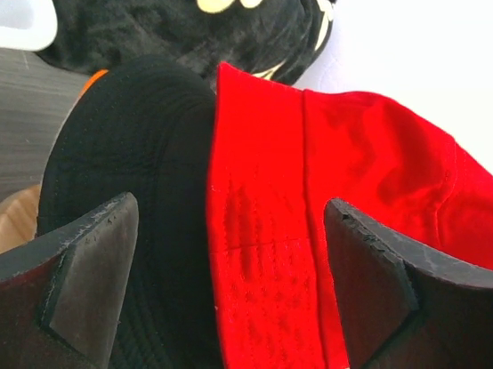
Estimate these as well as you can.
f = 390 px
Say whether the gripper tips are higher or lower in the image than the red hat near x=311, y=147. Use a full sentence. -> The gripper tips are lower in the image.
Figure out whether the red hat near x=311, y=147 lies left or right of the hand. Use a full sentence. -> Horizontally, the red hat near x=311, y=147 is offset from the gripper to the right.
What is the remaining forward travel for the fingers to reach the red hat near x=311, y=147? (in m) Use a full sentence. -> The remaining forward travel before the fingers are even with the red hat near x=311, y=147 is 0.05 m.
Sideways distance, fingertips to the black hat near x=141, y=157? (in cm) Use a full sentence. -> Laterally, the black hat near x=141, y=157 lies away from the gripper tips by 5 cm left.
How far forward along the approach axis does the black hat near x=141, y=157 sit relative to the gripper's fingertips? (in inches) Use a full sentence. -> The gripper's remaining advance to be level with the black hat near x=141, y=157 is 2 in.
